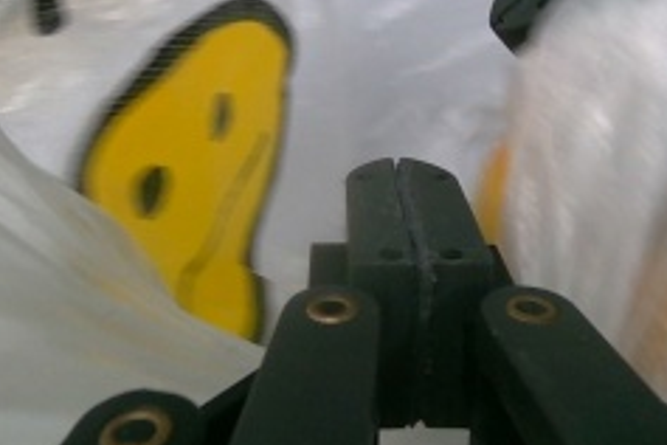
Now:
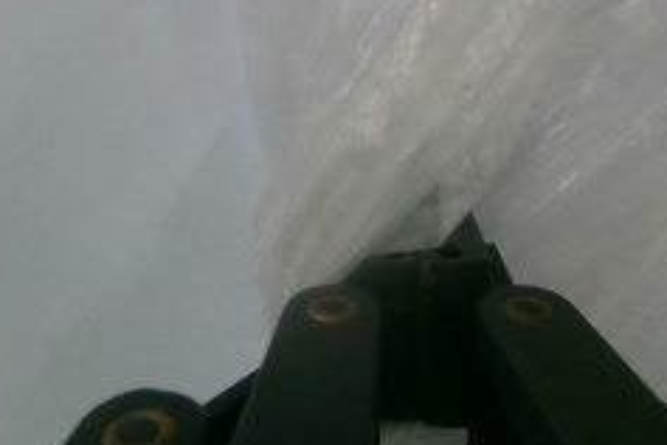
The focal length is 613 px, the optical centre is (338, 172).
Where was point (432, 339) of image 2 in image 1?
moved
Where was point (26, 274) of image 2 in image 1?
out of view
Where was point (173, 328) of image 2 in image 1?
out of view
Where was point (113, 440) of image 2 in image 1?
on the gripper
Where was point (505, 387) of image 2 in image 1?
on the gripper
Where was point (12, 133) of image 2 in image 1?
out of view
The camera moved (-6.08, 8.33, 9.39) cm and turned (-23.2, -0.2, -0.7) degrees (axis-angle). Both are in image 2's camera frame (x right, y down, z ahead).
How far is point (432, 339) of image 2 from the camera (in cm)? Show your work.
Match in image 1: it moved, so can't triangulate
Depth ≈ 8.1 cm
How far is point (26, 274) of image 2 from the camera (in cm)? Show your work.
Match in image 1: out of view, so can't triangulate
Depth ≈ 12.4 cm
